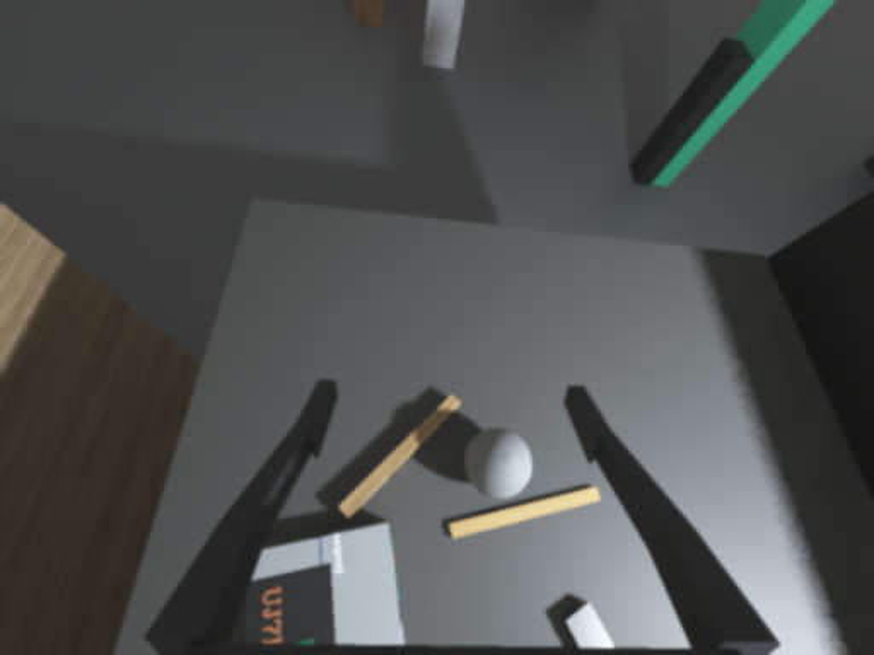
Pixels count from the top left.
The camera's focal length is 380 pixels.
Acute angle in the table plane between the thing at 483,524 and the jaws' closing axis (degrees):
13 degrees
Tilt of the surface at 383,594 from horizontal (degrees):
0 degrees
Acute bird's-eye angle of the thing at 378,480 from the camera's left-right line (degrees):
46 degrees
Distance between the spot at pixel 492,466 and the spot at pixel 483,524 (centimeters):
6.4 centimetres
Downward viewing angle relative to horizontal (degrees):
63 degrees
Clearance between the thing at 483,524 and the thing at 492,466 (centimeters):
1.6 centimetres
